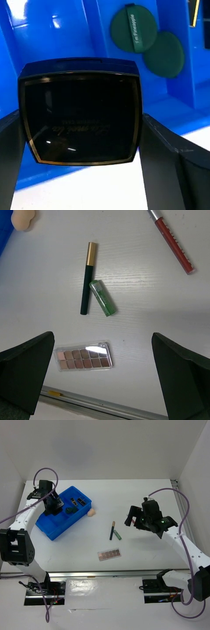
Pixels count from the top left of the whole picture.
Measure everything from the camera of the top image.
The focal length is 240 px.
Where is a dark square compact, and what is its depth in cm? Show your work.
Location: (80, 112)
Edge pixels: (19, 112), (142, 112)
Apparent span = 142 - 19 = 123 px
Actual span: about 6.6 cm
Distance from the camera = focal length * actual span / apparent span = 240 * 6.6 / 123 = 12.9 cm
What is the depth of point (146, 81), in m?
0.293
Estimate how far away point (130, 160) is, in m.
0.140
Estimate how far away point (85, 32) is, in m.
0.260
